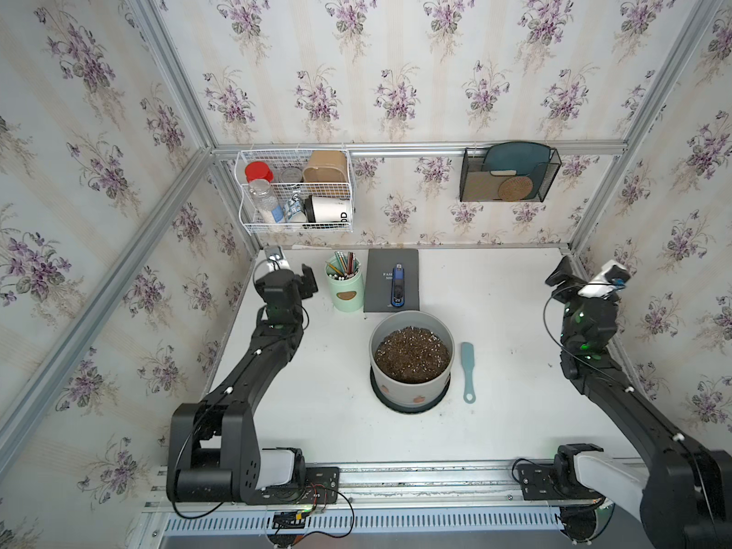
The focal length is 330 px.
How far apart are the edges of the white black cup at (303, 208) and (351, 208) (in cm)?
13.3
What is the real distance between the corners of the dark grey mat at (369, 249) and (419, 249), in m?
0.176
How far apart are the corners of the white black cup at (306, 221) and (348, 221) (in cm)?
11.6
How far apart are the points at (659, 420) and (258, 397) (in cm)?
58.1
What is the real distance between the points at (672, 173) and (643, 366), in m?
0.529
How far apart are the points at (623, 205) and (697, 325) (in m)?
0.409
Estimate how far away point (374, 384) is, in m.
0.854
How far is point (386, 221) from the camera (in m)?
1.191
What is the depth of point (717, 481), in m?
0.423
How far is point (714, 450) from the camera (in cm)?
41.7
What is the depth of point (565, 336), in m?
0.664
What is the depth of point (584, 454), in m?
0.634
